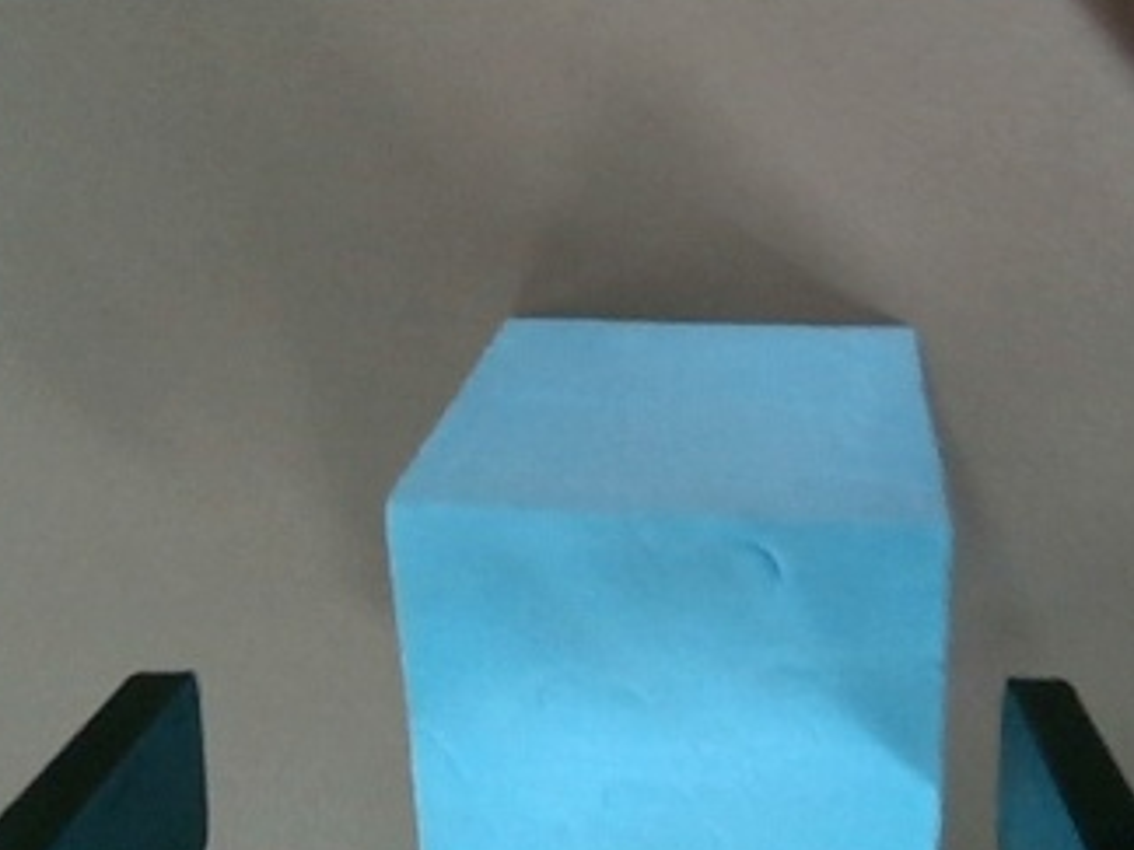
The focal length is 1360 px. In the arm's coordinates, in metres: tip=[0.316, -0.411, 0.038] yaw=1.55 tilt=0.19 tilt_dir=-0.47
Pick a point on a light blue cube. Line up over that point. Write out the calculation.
Light blue cube: pixel (680, 631)
Spot straight below the gripper: (601, 755)
Error right in the image: about 0.012 m
Error up in the image: about 0.029 m
Image right, in the arm's axes = (cos(yaw), sin(yaw)) = (cos(1.55), sin(1.55)) = (0.021, 1.000)
Image up, in the arm's axes = (-sin(yaw), cos(yaw)) = (-1.000, 0.021)
Move = error right * image right + error up * image up = 0.012 * (0.021, 1.000) + 0.029 * (-1.000, 0.021) = (-0.029, 0.013) m
Goal = tip + move = (0.316, -0.411) + (-0.029, 0.013) = (0.287, -0.398) m
Length of the move = sqrt((-0.029)^2 + 0.013^2) = 0.032 m
Already lined up (within 0.02 m)? 0.032 >= 0.02, so no
